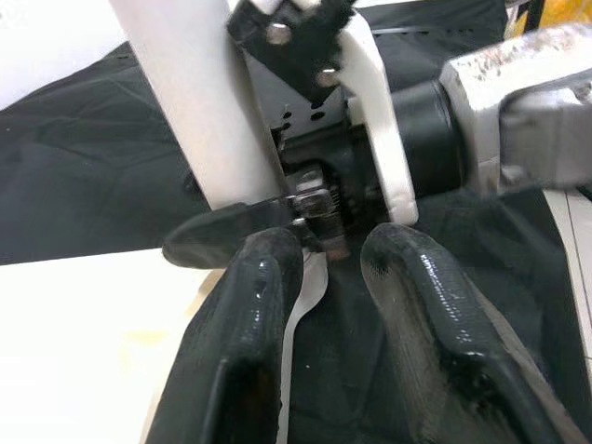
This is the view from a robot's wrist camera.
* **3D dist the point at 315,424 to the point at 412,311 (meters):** 0.126
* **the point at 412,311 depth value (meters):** 0.068
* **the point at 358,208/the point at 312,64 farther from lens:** point at 358,208
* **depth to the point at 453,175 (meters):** 0.136
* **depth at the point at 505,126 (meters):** 0.118
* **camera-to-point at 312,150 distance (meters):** 0.138
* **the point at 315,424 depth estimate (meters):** 0.169
